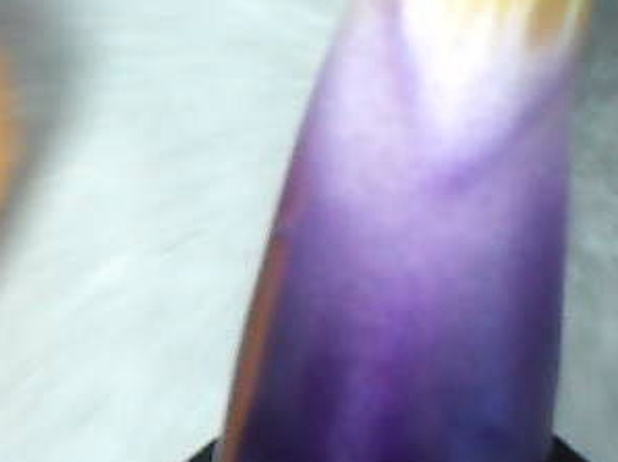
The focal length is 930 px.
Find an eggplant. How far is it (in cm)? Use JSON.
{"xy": [401, 371], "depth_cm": 8.0}
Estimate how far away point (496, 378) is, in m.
0.083
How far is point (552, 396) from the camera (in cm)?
9.3
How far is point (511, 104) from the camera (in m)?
0.085
